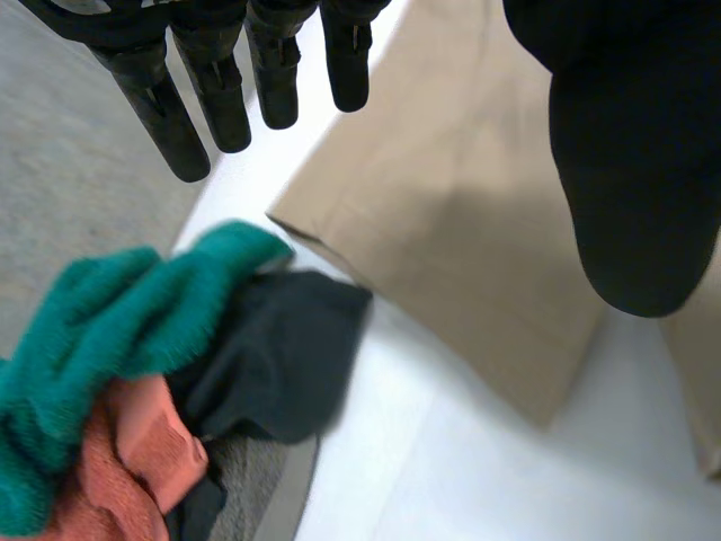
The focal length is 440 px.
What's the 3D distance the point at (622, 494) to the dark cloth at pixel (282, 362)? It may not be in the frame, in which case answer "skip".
16.3 centimeters
